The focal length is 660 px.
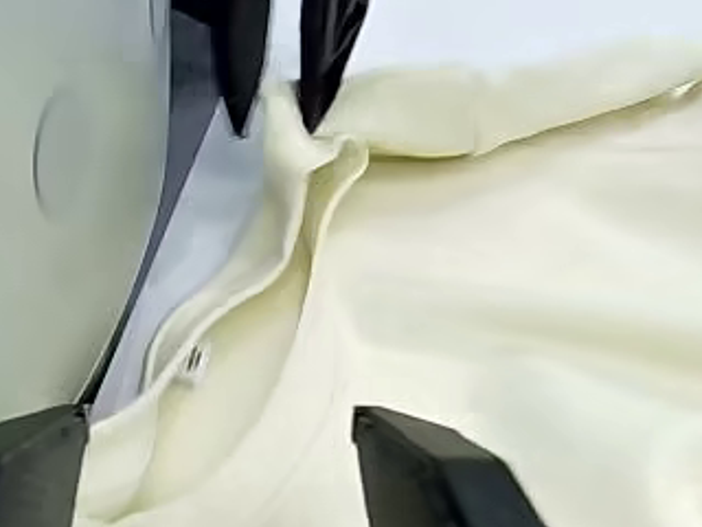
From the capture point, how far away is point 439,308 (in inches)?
9.83

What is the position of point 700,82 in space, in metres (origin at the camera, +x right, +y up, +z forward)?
(0.152, 0.077, 0.348)

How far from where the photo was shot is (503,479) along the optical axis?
0.236 feet

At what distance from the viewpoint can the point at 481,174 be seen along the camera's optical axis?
0.992 ft

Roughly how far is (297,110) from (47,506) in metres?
0.214

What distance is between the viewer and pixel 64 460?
86 mm

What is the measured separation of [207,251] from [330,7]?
95 mm

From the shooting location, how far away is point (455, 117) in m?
0.311

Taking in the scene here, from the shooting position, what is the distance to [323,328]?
0.786ft

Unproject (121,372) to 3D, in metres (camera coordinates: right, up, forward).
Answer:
(-0.080, -0.037, 0.222)

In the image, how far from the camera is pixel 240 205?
0.281 m

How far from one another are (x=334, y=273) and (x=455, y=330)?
49 millimetres

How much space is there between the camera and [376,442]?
8.9cm

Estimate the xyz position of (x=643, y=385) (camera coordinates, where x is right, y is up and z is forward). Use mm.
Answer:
(91, -40, 227)

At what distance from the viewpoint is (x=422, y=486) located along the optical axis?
7.2 cm
